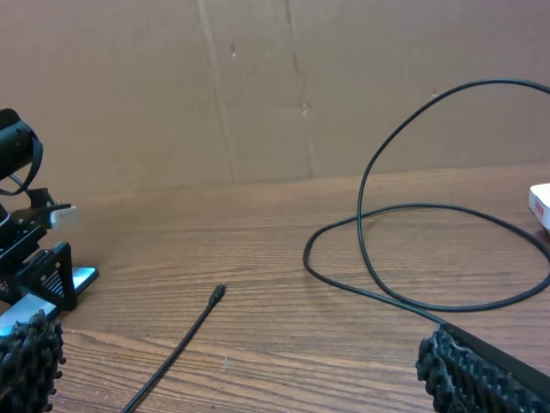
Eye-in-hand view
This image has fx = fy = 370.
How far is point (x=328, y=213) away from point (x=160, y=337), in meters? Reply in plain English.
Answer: A string stretched from point (x=328, y=213) to point (x=160, y=337) would measure 0.278 m.
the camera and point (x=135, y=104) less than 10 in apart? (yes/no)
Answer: no
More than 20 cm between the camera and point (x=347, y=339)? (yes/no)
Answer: yes
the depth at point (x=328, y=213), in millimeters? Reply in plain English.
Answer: Seen from the camera, point (x=328, y=213) lies at a depth of 529 mm.
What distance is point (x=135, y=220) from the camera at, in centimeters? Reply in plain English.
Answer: In this image, the depth of point (x=135, y=220) is roughly 62.9 cm.
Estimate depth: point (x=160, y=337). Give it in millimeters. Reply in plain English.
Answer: The range from the camera to point (x=160, y=337) is 363 mm.
